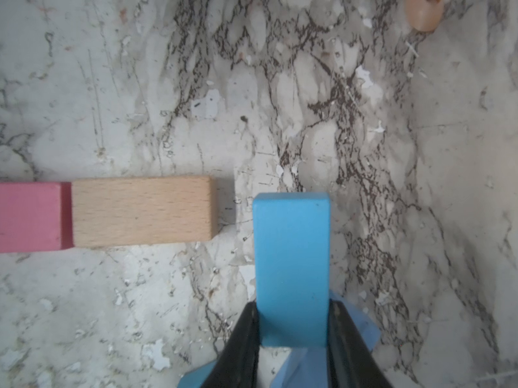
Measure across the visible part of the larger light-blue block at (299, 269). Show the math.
Actual size ≈ 2.8 cm
Edge pixels: (255, 269), (329, 269)
Size in pixels = 329 - 255 = 74 px
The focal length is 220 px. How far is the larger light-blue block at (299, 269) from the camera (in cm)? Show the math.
Depth = focal length × actual size / size in pixels = 220 × 2.8 / 74 = 8.3 cm
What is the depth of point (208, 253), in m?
0.12
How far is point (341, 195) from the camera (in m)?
0.12
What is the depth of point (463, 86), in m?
0.13
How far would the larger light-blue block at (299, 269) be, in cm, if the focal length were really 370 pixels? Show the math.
Depth = focal length × actual size / size in pixels = 370 × 2.8 / 74 = 14.0 cm
